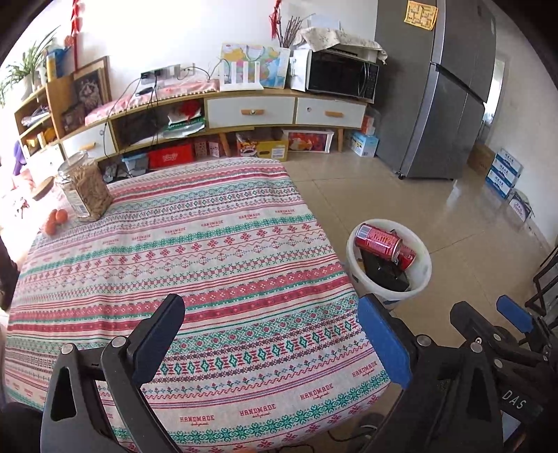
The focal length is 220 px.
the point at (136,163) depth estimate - 97.8 cm
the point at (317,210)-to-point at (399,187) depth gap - 26.8 cm
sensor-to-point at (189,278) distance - 31.0 cm
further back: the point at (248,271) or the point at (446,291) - the point at (446,291)
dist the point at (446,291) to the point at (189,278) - 97.8 cm
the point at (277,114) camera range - 108.9 cm
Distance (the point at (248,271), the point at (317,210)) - 67.9 cm
